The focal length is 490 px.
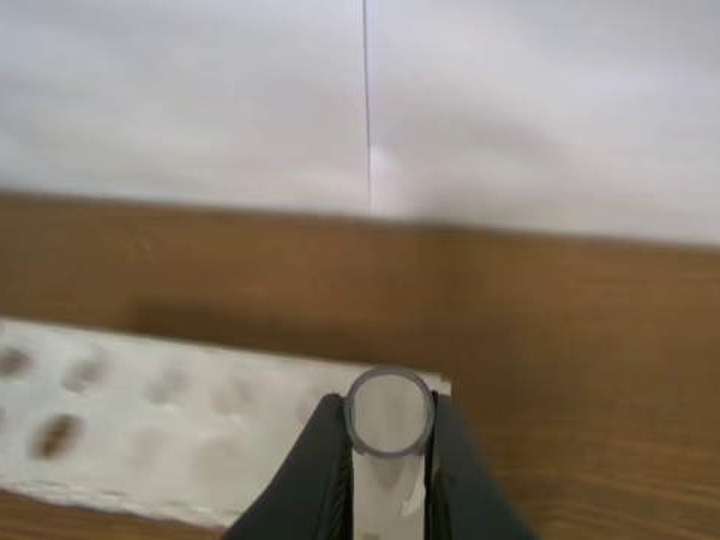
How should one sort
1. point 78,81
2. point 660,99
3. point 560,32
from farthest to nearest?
point 78,81 > point 660,99 > point 560,32

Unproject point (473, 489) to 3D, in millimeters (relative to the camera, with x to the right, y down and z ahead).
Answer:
(14, 27, 60)

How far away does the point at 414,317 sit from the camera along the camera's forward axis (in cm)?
29.3

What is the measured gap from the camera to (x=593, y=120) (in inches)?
10.07

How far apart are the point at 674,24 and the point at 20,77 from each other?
33.9cm

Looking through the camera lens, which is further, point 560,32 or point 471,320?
point 471,320

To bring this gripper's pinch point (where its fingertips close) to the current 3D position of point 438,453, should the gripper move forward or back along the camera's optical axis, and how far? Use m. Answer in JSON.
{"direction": "back", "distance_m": 0.028}

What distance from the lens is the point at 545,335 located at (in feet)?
0.93

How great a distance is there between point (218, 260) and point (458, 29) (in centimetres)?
19.9

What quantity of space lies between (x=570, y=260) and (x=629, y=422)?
0.352 feet

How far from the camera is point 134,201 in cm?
35.7

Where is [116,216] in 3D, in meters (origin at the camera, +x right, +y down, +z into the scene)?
(-0.168, -0.037, 0.350)

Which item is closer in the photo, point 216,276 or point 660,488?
point 660,488

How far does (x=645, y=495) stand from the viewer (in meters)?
0.23

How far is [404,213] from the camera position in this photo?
0.33 metres

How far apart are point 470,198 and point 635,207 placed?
104 mm

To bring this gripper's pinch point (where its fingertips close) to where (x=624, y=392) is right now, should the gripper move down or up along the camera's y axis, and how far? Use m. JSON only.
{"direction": "down", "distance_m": 0.036}

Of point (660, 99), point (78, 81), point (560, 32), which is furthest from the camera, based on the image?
point (78, 81)

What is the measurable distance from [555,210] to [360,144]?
132 millimetres

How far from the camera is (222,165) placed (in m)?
0.32

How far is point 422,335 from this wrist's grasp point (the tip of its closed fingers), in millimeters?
190

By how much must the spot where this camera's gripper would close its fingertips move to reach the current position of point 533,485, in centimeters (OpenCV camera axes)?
(8.0, 7.5, 13.8)

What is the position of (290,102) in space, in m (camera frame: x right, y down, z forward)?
(-0.038, -0.092, 0.272)

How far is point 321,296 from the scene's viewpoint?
303mm

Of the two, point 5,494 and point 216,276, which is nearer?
point 5,494

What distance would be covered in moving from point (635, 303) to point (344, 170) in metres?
0.20

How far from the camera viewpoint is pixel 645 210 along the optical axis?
0.30 meters
